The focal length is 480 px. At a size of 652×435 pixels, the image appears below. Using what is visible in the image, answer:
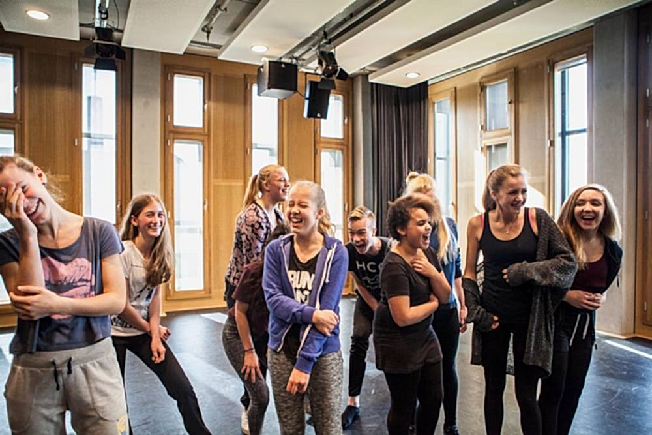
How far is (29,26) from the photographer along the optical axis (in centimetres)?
448

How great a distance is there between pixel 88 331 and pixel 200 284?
497 centimetres

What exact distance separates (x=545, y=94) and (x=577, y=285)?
400 centimetres

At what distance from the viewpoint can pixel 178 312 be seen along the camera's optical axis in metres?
5.91

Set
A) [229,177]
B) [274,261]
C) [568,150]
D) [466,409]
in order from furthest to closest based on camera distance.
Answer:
[229,177] > [568,150] > [466,409] > [274,261]

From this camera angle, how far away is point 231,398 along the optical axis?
3.21 m

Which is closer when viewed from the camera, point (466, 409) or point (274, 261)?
point (274, 261)

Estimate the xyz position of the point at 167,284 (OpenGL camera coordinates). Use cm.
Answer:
(-193, -81, -591)

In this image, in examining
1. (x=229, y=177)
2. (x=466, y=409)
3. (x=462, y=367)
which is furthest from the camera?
(x=229, y=177)

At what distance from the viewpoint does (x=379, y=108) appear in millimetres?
6938

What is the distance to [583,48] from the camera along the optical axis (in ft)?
16.4

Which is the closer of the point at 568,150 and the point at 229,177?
the point at 568,150

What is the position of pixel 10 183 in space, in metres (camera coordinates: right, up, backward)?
(-0.80, 0.09, -1.23)

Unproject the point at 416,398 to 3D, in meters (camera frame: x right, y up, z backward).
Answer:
(0.38, -0.76, -2.04)

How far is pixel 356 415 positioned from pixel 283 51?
3989 mm

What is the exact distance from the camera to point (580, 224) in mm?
2047

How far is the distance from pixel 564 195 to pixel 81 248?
5.17 m

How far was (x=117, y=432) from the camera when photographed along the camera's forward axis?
1.37m

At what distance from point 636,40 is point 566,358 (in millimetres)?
3961

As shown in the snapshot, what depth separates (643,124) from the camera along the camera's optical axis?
15.1 ft

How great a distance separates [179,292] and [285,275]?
4.62 m

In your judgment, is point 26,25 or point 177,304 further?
point 177,304

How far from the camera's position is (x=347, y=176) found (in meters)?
7.11
